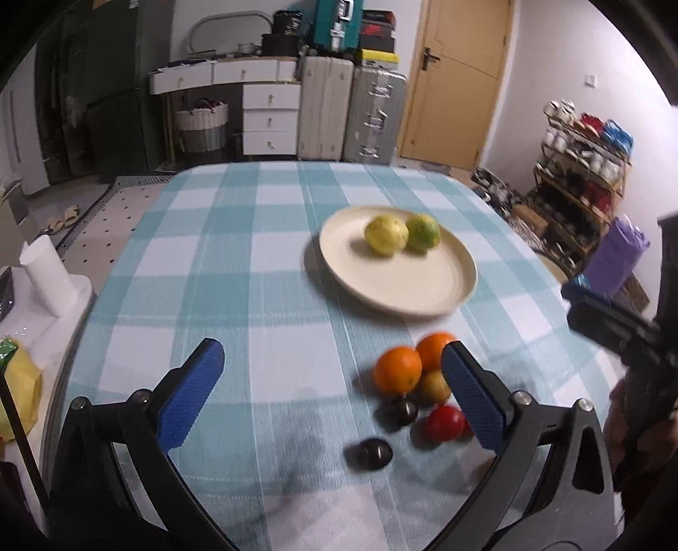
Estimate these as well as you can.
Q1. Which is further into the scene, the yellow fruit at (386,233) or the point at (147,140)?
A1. Farther: the point at (147,140)

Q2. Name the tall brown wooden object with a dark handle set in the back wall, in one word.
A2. Door

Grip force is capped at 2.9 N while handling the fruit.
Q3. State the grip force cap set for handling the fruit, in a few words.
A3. 2.9 N

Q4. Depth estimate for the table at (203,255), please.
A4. Approximately 0.338 metres.

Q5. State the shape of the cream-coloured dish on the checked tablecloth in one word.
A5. Round

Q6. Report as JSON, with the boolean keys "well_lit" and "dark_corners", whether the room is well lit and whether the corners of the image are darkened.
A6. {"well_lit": true, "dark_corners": true}

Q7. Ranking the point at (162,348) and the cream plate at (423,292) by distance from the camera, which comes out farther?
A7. I'd go with the cream plate at (423,292).

